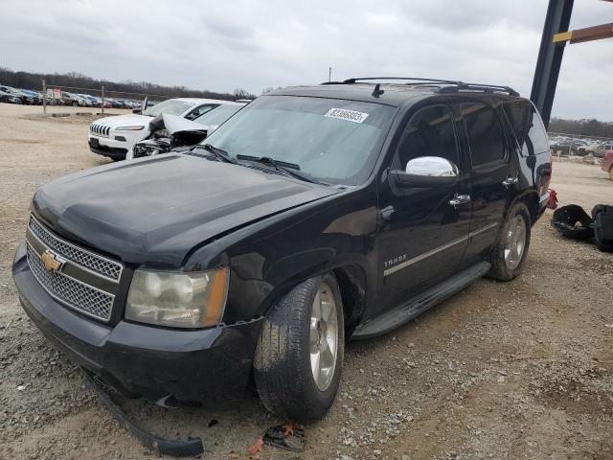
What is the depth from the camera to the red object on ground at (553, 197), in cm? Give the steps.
Edges: (554, 189), (551, 209)
Actual span across the view ~ 28.5 cm
Span in pixels = sqrt((554 - 551)**2 + (209 - 189)**2) = 20 px
Focal length ~ 530 px
Depth = focal length * actual span / span in pixels = 530 * 28.5 / 20 = 755.2 cm
